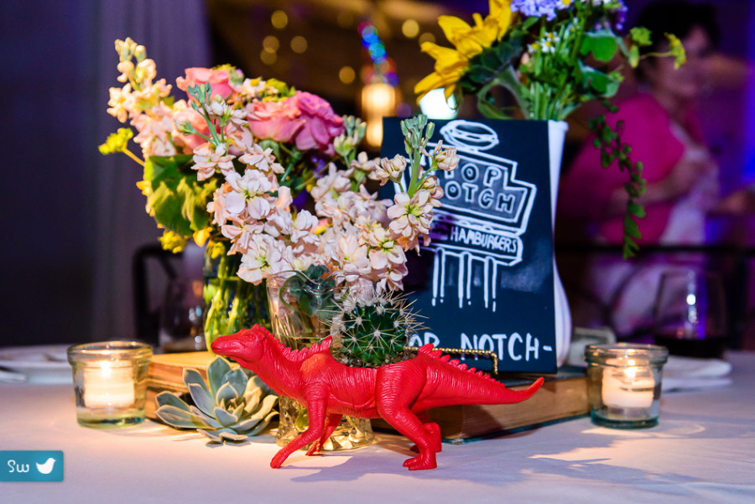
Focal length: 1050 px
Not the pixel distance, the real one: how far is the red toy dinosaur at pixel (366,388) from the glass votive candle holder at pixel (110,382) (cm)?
25.4
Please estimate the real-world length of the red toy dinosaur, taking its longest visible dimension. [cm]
23.2
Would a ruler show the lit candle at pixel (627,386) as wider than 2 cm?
Yes.
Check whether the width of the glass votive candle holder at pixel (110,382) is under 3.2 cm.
No.
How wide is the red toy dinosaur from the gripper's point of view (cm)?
7.2
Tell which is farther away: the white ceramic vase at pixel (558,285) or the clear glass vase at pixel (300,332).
white ceramic vase
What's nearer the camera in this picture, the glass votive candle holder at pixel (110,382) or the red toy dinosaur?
red toy dinosaur
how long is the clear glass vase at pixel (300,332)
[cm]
14.1
